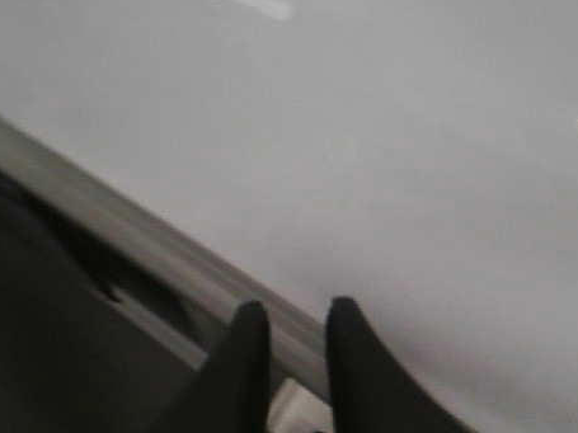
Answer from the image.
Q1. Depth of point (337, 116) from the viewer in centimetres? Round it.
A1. That's 20 centimetres.

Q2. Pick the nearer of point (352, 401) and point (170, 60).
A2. That's point (352, 401).

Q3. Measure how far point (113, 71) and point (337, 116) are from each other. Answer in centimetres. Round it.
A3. That's roughly 10 centimetres.

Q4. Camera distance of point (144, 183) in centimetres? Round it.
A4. Somewhere near 25 centimetres.

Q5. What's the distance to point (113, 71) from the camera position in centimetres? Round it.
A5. Looks like 24 centimetres.

